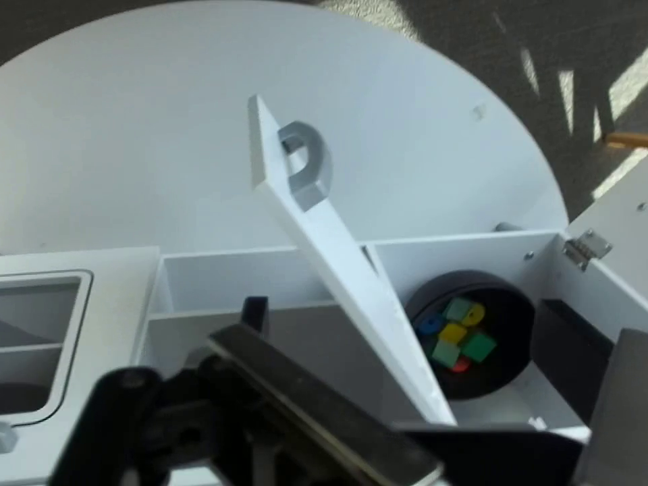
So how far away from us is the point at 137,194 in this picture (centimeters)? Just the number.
58.5
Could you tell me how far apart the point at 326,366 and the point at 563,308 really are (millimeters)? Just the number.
398
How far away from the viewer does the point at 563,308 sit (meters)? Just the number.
0.152
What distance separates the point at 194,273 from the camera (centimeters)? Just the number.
56.9
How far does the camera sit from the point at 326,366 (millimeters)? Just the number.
528
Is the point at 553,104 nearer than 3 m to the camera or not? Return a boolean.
True
